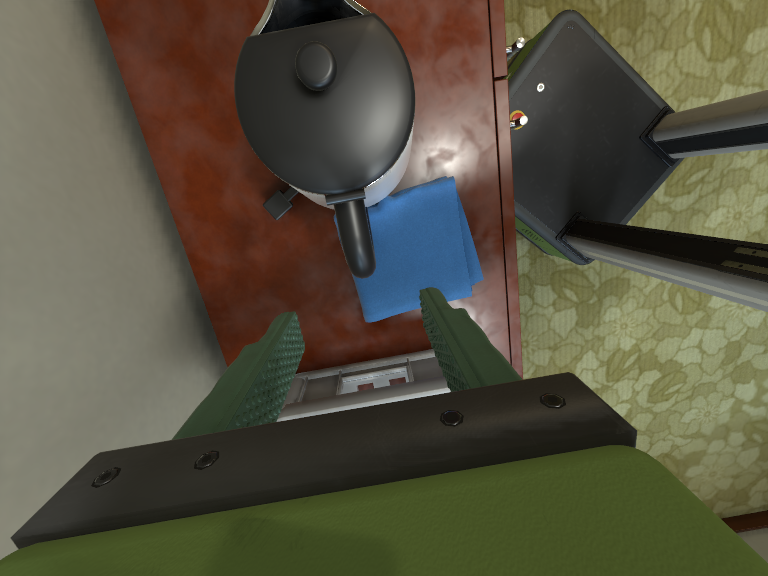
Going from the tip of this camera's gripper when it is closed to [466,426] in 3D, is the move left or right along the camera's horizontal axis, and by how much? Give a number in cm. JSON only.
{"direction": "right", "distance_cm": 2.9}

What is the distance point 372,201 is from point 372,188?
3.87 inches

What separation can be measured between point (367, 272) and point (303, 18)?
7.40 inches

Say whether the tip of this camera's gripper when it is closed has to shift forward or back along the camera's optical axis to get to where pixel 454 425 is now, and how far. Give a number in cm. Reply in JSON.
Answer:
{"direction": "back", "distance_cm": 12.1}

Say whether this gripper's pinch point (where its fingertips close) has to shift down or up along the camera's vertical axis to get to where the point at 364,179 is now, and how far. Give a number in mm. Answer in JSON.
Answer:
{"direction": "up", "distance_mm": 93}

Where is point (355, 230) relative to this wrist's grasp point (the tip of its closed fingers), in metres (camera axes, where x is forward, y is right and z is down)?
(0.060, -0.009, -0.062)

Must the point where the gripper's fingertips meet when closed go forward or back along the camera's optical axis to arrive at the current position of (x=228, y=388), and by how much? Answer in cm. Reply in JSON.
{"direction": "back", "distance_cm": 7.3}

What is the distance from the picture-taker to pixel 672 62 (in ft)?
3.652

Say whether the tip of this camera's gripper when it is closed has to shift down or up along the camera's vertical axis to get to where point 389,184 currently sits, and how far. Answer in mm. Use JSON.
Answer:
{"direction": "up", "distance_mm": 117}

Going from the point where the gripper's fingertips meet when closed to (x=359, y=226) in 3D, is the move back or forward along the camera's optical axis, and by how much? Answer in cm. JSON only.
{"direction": "forward", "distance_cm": 6.1}

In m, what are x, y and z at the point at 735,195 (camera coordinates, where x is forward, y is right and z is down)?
(1.260, 1.376, -0.362)

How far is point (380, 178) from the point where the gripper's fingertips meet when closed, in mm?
108

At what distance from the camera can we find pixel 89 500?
60 millimetres

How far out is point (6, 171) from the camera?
10.01 inches

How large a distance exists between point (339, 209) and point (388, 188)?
0.106 meters

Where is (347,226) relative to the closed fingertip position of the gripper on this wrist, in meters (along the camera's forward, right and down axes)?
(0.060, -0.015, -0.065)

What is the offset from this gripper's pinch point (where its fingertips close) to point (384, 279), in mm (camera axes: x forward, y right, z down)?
(253, 14, -30)

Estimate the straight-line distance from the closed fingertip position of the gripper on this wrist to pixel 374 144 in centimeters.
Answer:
11.8

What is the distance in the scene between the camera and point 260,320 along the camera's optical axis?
0.467 meters

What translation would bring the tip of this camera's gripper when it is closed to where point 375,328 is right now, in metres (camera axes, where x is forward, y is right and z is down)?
(0.295, 0.000, 0.042)
